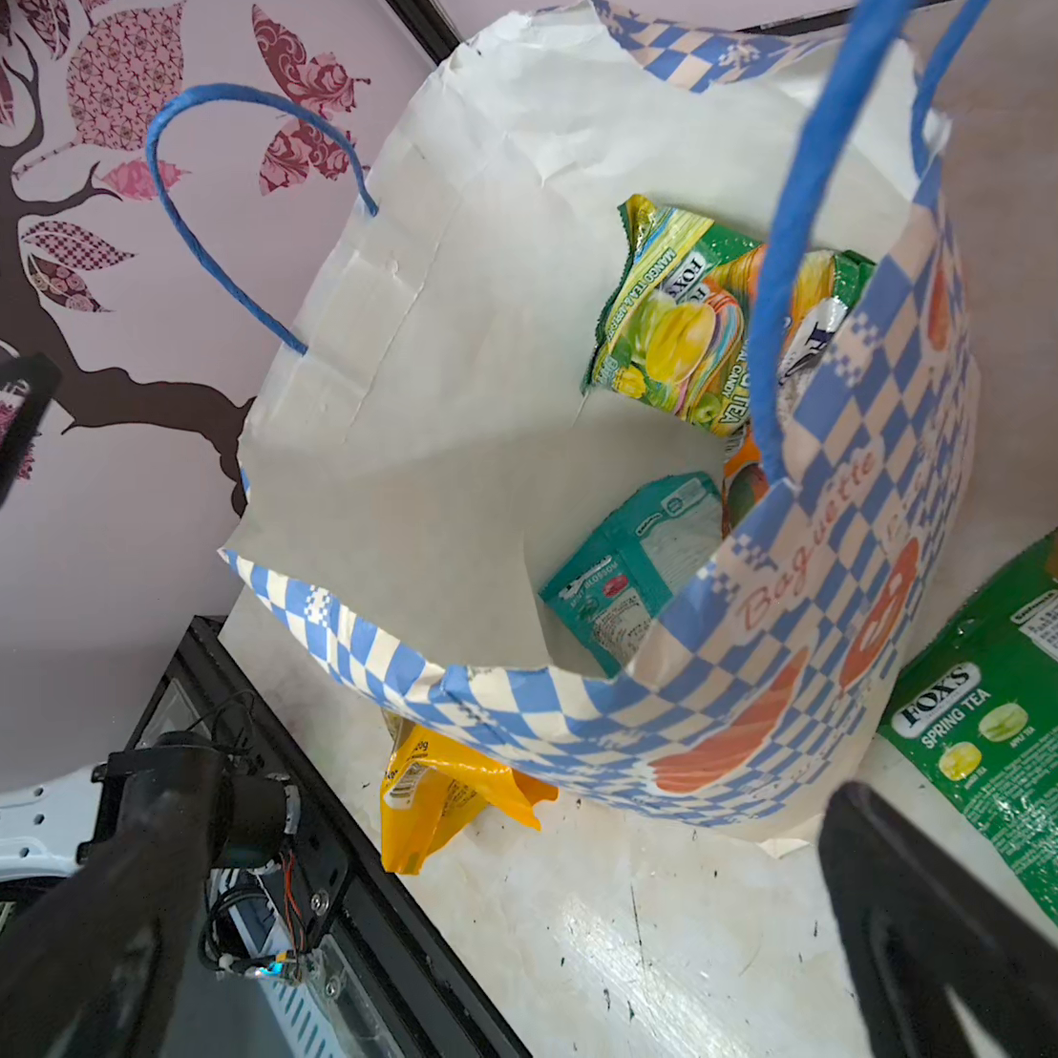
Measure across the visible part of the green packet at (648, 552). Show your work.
Real size ≈ 13.2 cm
Edge pixels: (576, 636), (711, 481)
Size in the image = √((711 - 576)² + (636 - 481)²) = 206 px
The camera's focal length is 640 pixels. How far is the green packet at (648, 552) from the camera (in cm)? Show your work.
Depth = focal length · real size / size in the image = 640 · 13.2 / 206 = 41.0 cm
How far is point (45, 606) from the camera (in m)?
0.67
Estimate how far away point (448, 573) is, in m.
0.37
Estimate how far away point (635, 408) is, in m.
0.45
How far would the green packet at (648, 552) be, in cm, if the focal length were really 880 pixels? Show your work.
Depth = focal length · real size / size in the image = 880 · 13.2 / 206 = 56.4 cm
